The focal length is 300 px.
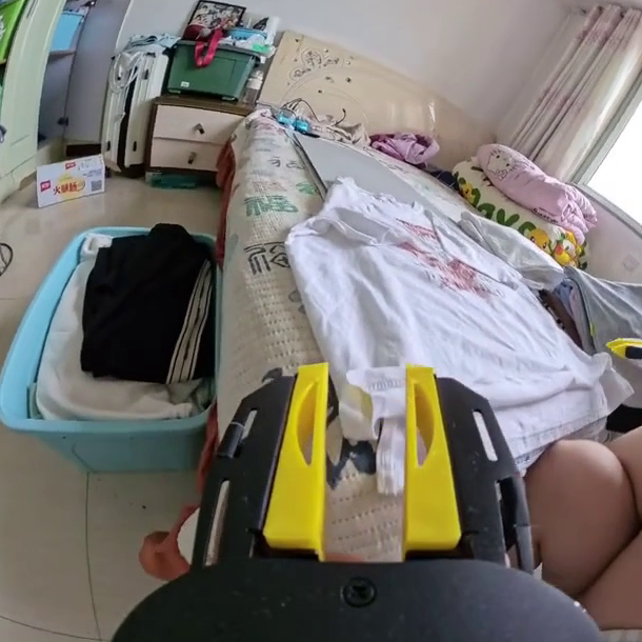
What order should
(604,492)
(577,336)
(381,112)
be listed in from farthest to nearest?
(381,112) > (577,336) > (604,492)

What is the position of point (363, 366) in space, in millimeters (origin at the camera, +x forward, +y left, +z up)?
(271, -40, -43)

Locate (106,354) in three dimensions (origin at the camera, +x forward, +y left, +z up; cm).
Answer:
(47.2, 40.0, -4.8)

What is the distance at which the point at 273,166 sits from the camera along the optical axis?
0.860 metres

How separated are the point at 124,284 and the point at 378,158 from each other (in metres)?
1.695

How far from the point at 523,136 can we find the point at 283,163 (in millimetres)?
2503

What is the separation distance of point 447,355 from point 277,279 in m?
0.234

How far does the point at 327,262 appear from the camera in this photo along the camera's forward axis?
0.407 m

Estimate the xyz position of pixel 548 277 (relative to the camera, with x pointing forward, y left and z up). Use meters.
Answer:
(0.755, -0.714, 0.163)

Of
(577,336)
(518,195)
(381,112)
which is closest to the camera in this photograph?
(577,336)

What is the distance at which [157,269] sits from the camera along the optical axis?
2.053 feet

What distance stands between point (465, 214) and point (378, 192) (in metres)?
0.391

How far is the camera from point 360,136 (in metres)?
1.898

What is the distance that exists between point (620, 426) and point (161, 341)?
106.3 centimetres

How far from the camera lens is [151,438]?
40.1cm

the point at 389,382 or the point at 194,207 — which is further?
the point at 194,207

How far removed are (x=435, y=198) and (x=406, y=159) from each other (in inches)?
42.05

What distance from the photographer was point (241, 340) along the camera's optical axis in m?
0.332

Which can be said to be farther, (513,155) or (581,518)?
(513,155)

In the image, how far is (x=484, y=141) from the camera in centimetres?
237.6

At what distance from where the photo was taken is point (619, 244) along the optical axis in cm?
137.7

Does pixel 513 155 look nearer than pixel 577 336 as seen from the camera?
No

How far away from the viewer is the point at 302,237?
45.1 centimetres
